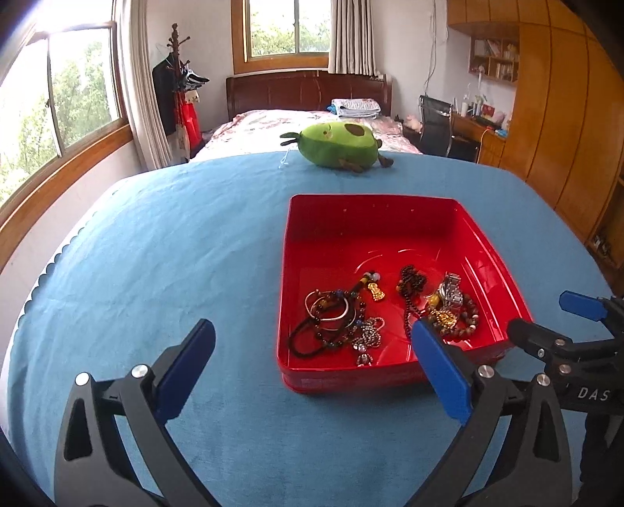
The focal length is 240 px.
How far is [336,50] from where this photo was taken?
1.794 m

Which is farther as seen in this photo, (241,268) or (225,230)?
(225,230)

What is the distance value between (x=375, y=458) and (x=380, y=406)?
52 millimetres

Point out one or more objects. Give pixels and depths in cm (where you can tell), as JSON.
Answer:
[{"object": "chair", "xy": [437, 125], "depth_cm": 183.4}, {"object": "silver watch", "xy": [451, 291], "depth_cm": 24.7}, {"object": "red tray", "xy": [374, 207], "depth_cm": 32.6}, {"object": "dark bead necklace", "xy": [410, 285]}, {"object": "bed", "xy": [304, 125]}, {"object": "silver chain", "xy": [369, 335]}]

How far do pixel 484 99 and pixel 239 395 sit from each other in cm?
348.1

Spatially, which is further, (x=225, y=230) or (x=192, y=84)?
(x=192, y=84)

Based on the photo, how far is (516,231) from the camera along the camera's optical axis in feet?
1.207

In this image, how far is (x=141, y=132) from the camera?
1.273 meters

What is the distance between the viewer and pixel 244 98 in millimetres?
2131

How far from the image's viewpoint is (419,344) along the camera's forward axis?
0.332 feet

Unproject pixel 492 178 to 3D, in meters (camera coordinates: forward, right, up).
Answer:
(0.553, 0.552, 0.241)

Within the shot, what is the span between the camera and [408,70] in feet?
6.502

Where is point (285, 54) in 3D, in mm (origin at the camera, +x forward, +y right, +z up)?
(1884, -296, 2184)

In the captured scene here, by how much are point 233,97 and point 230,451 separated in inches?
112.48

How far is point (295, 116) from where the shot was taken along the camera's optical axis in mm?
2024

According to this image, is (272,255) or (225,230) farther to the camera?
(225,230)

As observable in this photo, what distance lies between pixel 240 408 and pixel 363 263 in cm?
22.9

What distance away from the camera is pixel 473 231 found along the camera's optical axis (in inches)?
10.84
